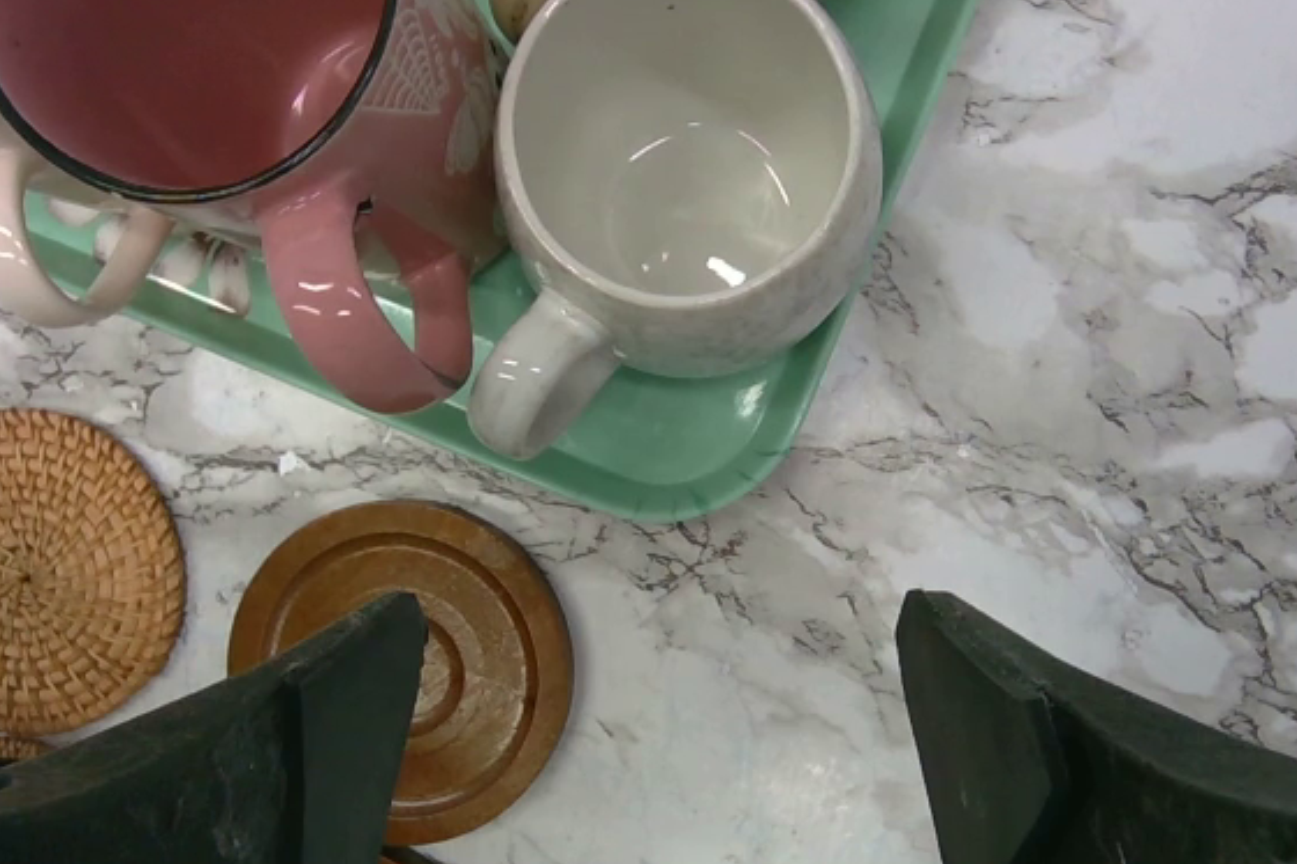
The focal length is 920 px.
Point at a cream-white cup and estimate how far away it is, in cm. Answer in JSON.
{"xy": [689, 156], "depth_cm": 26.9}
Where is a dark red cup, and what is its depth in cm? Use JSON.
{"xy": [188, 49], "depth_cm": 21.9}
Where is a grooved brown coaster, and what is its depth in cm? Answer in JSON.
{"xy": [452, 628], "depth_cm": 28.5}
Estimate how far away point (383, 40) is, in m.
0.163
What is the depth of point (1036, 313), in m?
0.278
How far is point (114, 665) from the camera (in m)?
0.295
